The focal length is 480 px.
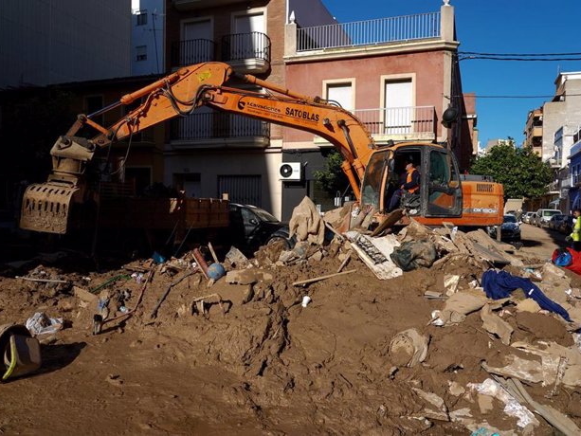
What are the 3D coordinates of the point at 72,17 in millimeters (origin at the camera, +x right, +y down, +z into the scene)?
(-12110, -11136, 26776)

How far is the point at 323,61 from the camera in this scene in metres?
19.6

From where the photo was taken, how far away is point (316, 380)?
4.78 m

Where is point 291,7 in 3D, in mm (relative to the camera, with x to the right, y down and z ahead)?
(39, -8912, 20470)

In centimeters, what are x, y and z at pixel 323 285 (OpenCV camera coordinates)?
(45, 93, 663)

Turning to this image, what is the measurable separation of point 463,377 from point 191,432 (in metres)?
2.75

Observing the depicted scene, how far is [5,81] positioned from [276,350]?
984 inches

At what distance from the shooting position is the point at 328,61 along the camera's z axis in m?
19.5

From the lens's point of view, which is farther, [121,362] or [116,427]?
[121,362]

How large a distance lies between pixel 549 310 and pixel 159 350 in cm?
476

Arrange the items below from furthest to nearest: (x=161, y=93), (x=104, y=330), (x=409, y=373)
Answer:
(x=161, y=93) → (x=104, y=330) → (x=409, y=373)

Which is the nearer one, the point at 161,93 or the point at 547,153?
the point at 161,93

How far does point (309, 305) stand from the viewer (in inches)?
245

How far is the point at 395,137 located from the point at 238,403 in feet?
50.6

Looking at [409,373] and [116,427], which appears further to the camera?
[409,373]

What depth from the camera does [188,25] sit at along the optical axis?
21.7 m

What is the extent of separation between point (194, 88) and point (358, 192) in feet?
12.1

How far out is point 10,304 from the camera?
6.77 metres

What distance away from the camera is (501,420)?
4.37 m

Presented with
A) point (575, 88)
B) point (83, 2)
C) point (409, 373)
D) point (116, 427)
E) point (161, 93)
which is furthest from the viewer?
point (575, 88)

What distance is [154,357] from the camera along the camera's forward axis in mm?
5234

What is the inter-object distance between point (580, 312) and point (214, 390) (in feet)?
15.6

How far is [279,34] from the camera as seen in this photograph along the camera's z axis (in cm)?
2028
